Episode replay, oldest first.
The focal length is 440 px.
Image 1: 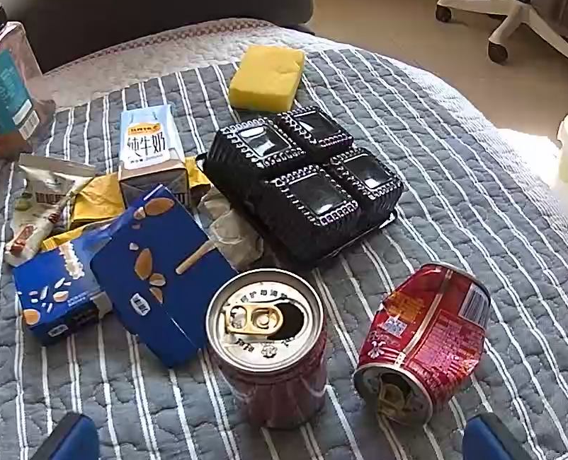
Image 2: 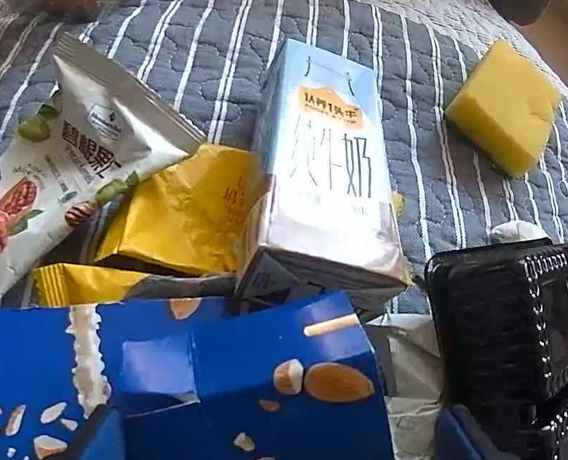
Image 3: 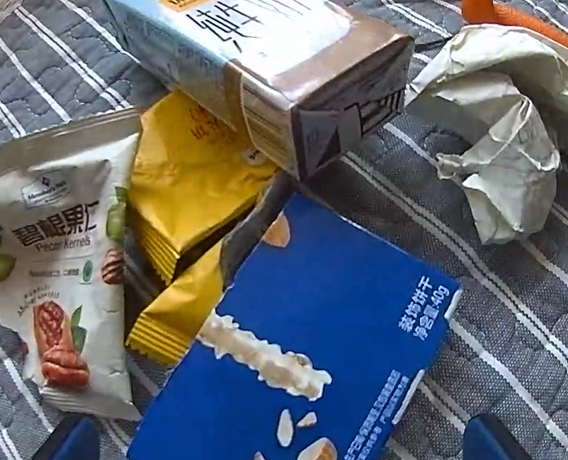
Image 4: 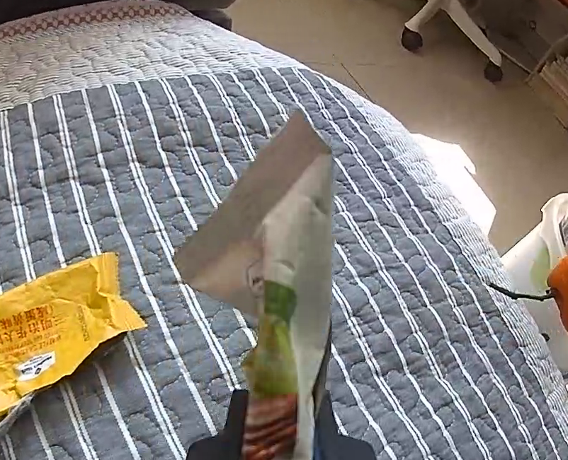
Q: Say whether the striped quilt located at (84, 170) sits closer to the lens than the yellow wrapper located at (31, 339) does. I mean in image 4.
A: No.
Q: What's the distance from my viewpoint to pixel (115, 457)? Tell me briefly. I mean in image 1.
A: The z-distance from the camera to pixel (115, 457) is 20.6 cm.
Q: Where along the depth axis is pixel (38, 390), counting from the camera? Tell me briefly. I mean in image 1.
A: The distance between the lens and pixel (38, 390) is 23.2 cm.
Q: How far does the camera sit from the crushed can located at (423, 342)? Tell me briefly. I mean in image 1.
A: The estimated depth of the crushed can located at (423, 342) from the camera is 22.1 cm.
